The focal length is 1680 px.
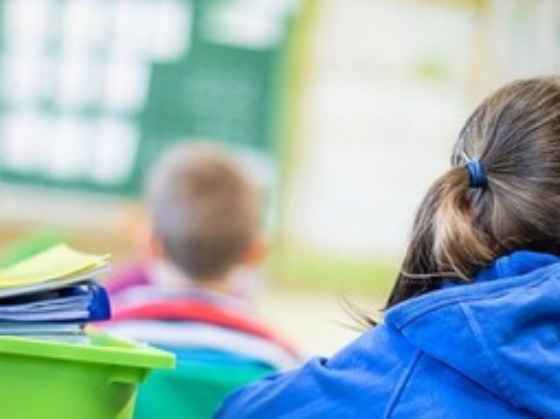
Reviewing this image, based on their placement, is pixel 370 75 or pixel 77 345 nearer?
pixel 77 345

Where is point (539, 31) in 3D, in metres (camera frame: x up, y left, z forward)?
(0.67, -0.97, 6.30)

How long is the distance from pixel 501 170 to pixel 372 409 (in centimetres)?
28

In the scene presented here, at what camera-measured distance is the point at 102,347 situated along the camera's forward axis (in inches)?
64.7

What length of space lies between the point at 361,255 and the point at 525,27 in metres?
1.06

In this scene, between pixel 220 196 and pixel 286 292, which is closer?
pixel 220 196

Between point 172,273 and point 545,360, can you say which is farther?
point 172,273

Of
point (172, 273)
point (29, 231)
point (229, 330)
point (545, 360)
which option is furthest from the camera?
point (29, 231)

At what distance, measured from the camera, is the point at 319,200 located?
20.0 feet

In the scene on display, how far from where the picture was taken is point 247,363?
7.91 ft

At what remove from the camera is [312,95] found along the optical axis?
20.0 feet

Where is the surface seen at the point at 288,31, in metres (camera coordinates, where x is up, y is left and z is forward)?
(0.63, -0.03, 5.99)

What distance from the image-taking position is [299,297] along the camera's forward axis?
6.09 m

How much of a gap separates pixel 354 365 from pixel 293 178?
14.5ft

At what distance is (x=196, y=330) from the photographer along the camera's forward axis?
2.43m

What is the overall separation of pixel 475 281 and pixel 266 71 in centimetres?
434

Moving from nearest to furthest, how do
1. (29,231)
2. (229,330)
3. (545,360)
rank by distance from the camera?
1. (545,360)
2. (229,330)
3. (29,231)

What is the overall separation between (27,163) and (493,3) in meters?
1.85

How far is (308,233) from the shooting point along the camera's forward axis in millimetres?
6093

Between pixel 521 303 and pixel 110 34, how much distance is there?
4.40 metres

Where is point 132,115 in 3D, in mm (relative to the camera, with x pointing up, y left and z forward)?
(327, 510, 5835)

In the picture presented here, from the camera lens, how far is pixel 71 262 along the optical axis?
174 cm

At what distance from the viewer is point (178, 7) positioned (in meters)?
5.85
